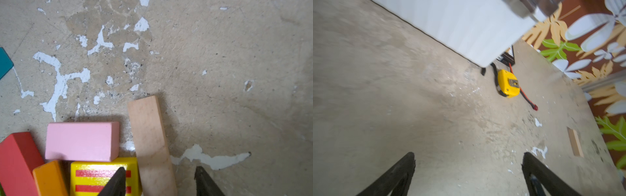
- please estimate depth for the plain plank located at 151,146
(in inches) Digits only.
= 4.1
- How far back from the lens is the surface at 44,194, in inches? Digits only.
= 3.9
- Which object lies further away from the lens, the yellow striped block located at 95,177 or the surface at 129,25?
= surface at 129,25
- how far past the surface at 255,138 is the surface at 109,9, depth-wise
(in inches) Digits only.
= 1.4
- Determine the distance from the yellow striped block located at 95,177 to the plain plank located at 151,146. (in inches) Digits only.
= 2.0
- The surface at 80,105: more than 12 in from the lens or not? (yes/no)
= No
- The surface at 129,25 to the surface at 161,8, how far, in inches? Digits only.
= 1.4
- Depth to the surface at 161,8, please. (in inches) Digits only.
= 5.1
